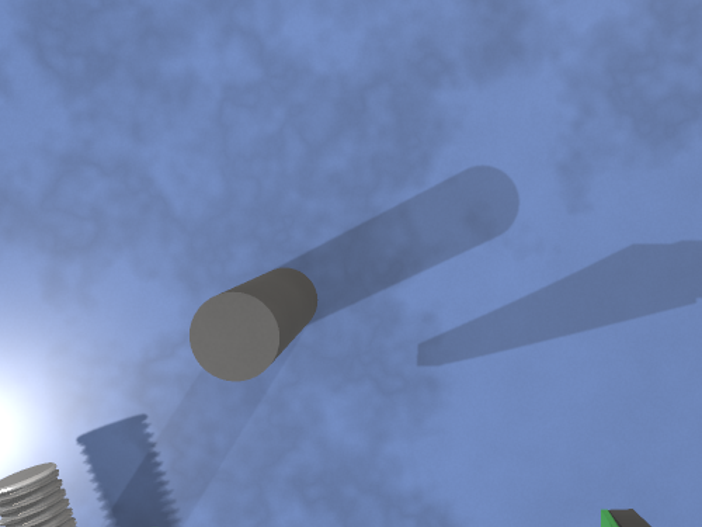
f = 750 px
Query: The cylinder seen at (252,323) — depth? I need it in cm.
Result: 17.3 cm or so.
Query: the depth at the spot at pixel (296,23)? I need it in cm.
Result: 23.4 cm from the camera.
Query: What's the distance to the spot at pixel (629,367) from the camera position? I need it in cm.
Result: Around 23.3 cm.
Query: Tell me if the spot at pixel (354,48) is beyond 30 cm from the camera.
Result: No
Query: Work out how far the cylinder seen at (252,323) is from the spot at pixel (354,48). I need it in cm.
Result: My estimate is 10.3 cm.
